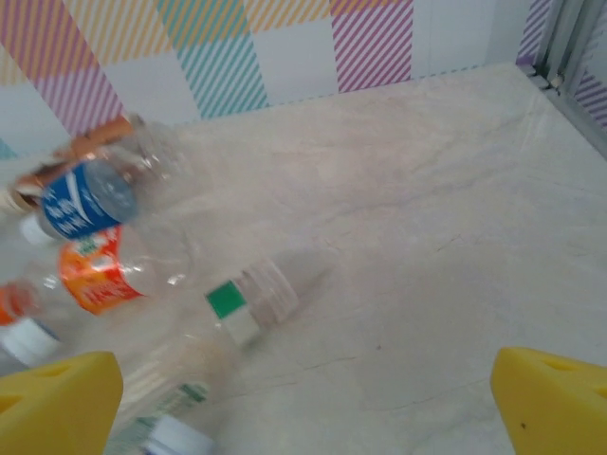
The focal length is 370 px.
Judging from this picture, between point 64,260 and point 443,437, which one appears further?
point 64,260

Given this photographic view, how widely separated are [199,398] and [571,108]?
416 millimetres

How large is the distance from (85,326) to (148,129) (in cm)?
20.0

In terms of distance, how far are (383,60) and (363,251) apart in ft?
0.862

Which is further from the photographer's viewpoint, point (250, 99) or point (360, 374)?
point (250, 99)

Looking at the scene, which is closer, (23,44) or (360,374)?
(360,374)

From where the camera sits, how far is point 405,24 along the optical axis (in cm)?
40.3

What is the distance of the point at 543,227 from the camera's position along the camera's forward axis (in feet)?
0.898

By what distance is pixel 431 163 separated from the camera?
0.337 m

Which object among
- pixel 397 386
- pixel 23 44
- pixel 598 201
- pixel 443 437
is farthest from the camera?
pixel 23 44

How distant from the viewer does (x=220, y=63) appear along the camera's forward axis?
1.384ft

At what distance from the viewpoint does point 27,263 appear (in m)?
0.342

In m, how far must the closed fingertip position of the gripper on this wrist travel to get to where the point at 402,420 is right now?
0.149

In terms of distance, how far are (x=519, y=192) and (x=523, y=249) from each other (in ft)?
0.190

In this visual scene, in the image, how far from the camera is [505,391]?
0.288 ft

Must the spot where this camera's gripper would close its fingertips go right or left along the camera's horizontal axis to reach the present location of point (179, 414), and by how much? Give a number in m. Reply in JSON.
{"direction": "left", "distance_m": 0.076}

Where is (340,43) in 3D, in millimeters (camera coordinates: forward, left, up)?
(414, -47, 208)

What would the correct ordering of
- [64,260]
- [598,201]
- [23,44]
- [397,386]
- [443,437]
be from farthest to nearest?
1. [23,44]
2. [598,201]
3. [64,260]
4. [397,386]
5. [443,437]

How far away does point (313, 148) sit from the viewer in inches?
14.97

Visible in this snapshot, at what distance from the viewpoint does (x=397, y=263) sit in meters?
0.275

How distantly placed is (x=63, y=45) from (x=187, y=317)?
13.24 inches

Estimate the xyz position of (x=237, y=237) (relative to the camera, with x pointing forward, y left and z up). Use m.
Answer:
(0.320, 0.053, -0.007)

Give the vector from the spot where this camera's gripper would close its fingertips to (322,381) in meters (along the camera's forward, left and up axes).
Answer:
(0.137, -0.013, -0.060)

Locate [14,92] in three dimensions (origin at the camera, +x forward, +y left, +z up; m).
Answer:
(0.432, 0.333, 0.160)

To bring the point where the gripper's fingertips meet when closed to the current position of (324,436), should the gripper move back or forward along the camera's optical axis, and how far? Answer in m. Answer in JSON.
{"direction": "forward", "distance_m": 0.118}

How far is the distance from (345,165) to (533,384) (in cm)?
29.3

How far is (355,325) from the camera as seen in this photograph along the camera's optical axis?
0.250m
